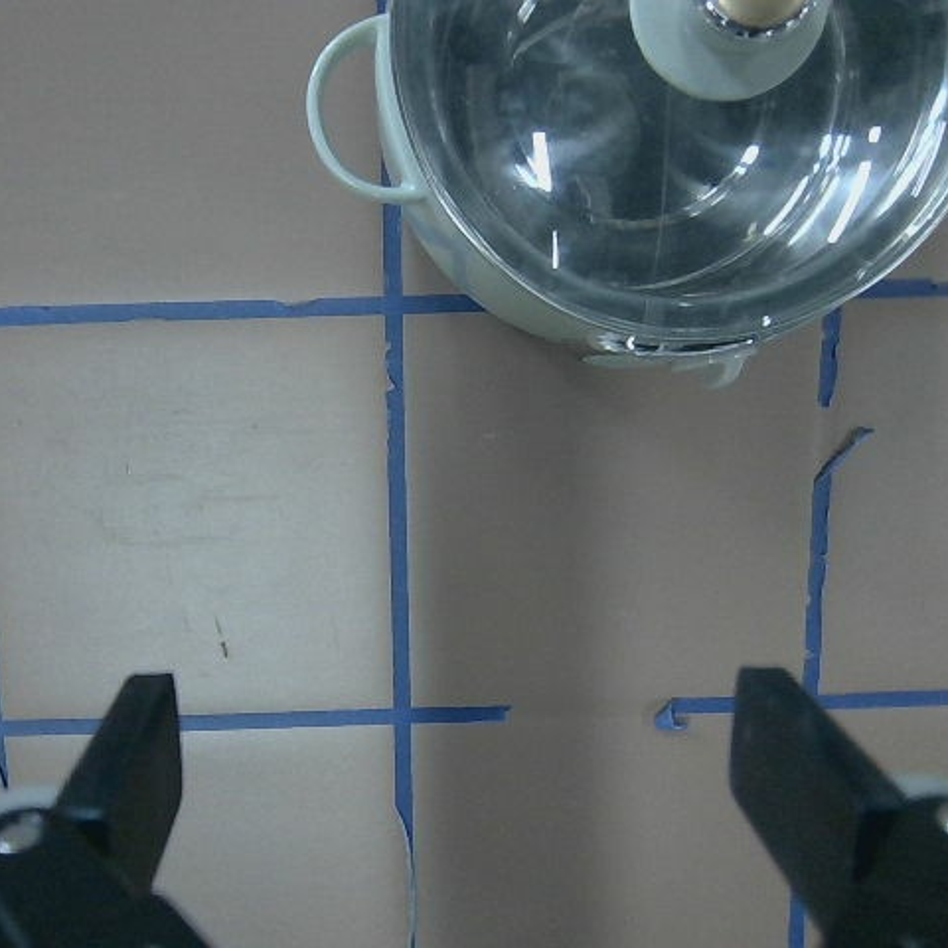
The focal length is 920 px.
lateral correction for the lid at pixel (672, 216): right
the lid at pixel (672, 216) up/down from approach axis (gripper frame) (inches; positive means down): -4
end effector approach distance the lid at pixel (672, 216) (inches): 12
